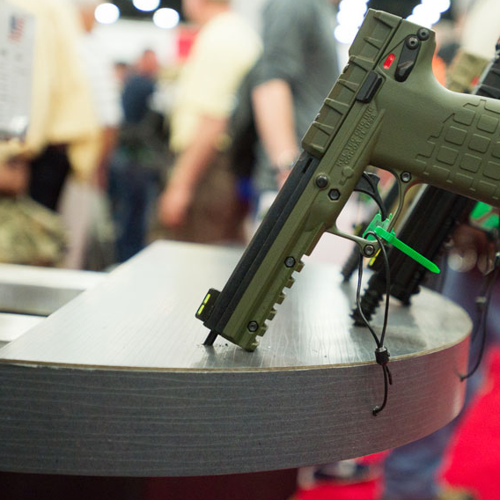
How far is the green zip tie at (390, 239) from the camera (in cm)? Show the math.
Edges: (363, 233), (440, 271)
Physical size ≈ 9.7 cm
Apparent size = √((440 − 363)² + (271 − 233)²) = 86 px
Focal length ≈ 770 px
Distance from the camera = focal length × physical size / apparent size = 770 × 9.7 / 86 = 86.8 cm
